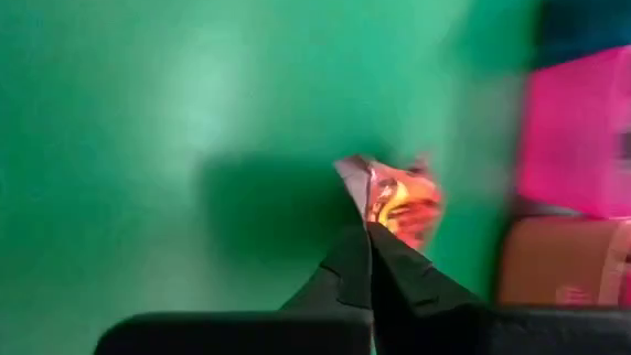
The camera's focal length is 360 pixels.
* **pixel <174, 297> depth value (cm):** 15.3
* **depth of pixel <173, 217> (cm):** 14.9
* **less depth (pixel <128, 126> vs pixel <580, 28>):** pixel <128, 126>
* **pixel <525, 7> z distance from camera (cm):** 28.2
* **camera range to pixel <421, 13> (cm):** 21.7
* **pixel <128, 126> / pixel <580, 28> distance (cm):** 31.4
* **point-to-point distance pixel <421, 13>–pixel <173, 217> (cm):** 18.3
